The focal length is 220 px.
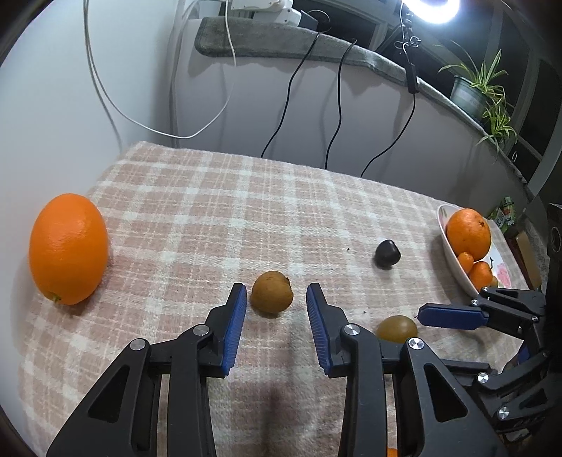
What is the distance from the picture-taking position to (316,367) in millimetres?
113

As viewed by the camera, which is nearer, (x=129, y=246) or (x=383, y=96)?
(x=129, y=246)

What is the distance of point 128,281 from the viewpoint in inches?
4.81

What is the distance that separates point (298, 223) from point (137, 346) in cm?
15.8

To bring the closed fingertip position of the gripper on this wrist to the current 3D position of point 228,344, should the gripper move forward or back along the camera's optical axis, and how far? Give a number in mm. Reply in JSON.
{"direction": "back", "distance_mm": 57}

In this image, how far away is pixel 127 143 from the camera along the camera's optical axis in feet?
0.754

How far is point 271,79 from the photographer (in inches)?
12.61

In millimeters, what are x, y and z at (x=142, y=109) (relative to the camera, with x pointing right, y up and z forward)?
(-204, 190, 241)

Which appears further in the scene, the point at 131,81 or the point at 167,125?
the point at 167,125

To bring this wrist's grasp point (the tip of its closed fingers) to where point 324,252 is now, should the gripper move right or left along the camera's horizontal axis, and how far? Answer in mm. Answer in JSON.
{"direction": "right", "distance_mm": 39}

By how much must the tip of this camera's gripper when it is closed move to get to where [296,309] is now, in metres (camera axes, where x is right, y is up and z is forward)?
(0.013, -0.016, 0.008)

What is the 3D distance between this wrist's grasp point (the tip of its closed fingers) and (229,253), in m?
0.048

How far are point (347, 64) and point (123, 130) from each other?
1.263 feet

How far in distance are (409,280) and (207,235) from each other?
0.612ft

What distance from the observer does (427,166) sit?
0.459 m

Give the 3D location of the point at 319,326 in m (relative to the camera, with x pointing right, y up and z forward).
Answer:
(0.018, -0.039, 0.084)

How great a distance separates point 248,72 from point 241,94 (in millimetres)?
47

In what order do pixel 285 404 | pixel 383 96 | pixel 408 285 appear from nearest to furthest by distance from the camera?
pixel 285 404 → pixel 408 285 → pixel 383 96

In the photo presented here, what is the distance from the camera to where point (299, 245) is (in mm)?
176

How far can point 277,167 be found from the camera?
0.808ft

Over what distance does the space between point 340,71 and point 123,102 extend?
0.362 metres

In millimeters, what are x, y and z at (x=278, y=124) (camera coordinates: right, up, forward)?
(4, 218, 393)

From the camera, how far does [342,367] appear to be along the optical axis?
2.53 inches

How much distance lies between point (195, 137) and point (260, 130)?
0.138 meters

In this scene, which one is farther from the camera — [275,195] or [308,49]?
[308,49]

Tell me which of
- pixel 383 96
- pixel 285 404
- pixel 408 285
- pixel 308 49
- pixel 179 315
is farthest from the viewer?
pixel 383 96

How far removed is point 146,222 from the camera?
0.157 metres
